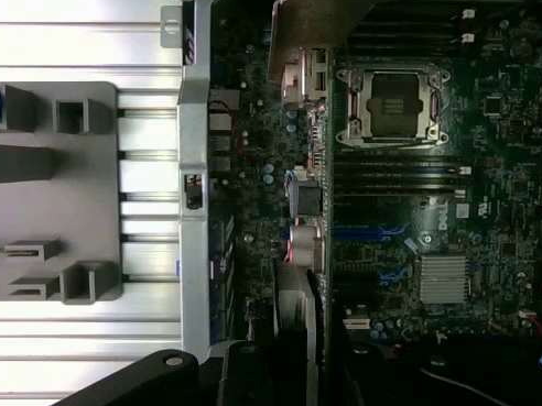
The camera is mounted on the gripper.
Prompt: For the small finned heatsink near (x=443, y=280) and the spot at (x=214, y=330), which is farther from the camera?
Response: small finned heatsink near (x=443, y=280)

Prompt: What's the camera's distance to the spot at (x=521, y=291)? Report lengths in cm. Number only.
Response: 41.0

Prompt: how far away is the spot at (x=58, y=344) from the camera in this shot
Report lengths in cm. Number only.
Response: 42.8

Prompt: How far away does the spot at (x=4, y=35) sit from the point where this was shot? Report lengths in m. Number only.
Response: 0.398

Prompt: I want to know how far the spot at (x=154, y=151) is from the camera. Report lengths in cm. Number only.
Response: 40.9

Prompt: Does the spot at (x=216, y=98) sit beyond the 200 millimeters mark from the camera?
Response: yes

